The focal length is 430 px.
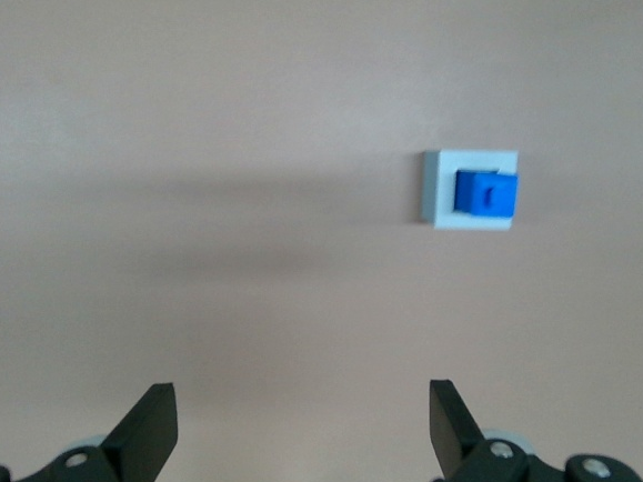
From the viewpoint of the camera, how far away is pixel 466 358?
61.7cm

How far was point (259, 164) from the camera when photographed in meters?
0.569

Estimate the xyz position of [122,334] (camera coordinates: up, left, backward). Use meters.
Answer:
(-0.134, 0.283, -0.619)

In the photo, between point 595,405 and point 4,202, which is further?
point 595,405

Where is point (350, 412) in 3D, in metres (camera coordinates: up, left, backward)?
(-0.254, -0.043, -0.637)

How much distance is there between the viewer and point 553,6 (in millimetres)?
524

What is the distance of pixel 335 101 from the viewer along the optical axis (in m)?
0.551

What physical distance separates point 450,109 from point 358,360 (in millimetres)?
371

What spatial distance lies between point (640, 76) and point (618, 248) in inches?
9.06

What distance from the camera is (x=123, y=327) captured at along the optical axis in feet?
2.023

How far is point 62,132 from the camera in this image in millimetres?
563

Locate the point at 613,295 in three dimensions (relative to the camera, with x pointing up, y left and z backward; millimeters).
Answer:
(-78, -416, -593)

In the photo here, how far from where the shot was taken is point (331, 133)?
22.04 inches

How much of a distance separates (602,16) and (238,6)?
1.520 feet

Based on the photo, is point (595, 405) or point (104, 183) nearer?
point (104, 183)

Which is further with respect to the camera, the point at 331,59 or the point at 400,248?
the point at 400,248

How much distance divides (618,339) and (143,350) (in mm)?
686

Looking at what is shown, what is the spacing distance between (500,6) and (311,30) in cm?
24.1

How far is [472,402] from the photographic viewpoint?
0.631 meters

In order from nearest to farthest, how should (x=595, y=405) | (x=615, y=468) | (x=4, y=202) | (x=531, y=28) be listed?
(x=615, y=468)
(x=531, y=28)
(x=4, y=202)
(x=595, y=405)

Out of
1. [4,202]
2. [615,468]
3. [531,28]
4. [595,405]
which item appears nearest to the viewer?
[615,468]

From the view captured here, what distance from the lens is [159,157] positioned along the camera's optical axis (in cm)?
56.9

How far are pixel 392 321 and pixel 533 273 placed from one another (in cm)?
20.9
